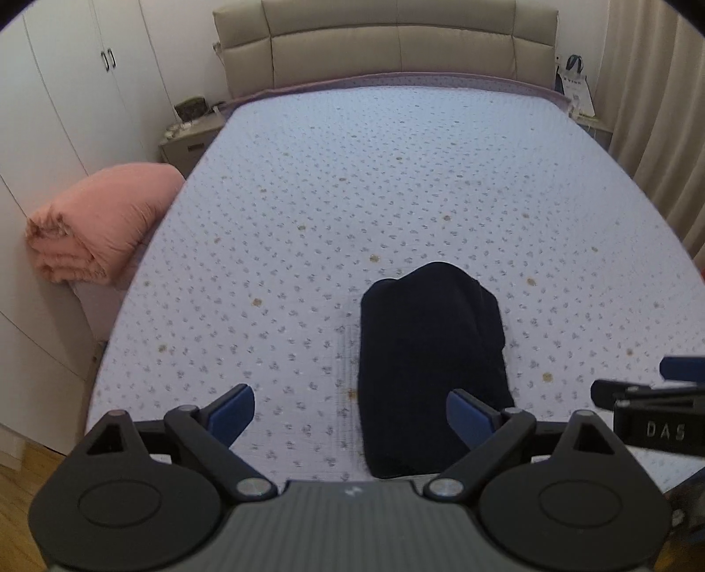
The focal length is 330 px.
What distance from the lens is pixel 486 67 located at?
1433 mm

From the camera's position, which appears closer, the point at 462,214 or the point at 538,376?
the point at 538,376

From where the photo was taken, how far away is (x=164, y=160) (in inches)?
64.19

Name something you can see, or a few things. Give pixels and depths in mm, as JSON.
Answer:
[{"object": "bed", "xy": [397, 176], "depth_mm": 910}]

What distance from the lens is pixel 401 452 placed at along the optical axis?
18.46 inches

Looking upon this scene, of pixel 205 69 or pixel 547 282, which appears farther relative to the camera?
pixel 205 69

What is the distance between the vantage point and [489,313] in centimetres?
60.3

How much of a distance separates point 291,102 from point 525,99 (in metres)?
1.299

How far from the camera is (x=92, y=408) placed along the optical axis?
529 millimetres

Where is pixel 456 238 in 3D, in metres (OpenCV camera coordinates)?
(0.231, -0.165, 0.739)

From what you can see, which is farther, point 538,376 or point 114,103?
point 114,103

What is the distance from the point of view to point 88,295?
97.3cm

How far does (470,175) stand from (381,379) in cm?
70.6

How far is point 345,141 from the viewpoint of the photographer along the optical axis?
1.069m

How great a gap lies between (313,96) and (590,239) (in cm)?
147.1

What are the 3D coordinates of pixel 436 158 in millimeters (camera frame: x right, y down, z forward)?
(256, -488, 971)

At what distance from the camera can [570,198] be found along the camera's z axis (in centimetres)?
83.1

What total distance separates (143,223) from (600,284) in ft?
4.584
